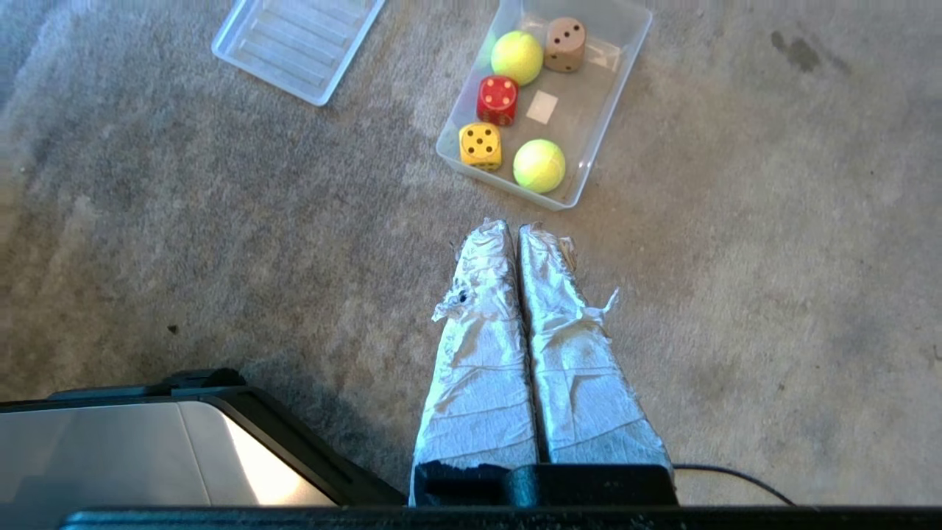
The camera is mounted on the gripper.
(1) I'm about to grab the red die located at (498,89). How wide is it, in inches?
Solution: 1.9 in
